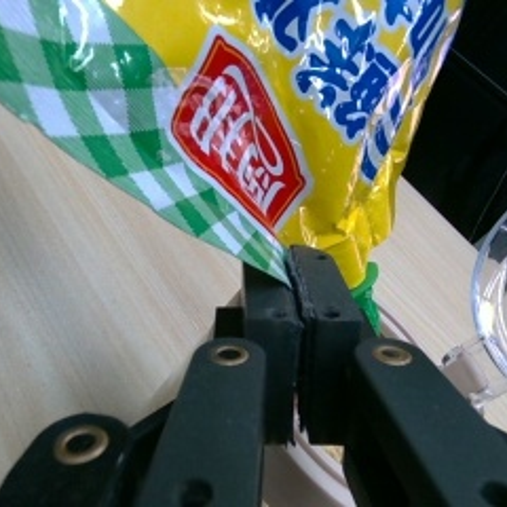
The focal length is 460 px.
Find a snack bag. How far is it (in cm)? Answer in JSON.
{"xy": [263, 117], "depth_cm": 12.7}
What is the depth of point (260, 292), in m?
0.091
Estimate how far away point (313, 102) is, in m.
0.132
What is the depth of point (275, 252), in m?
0.112
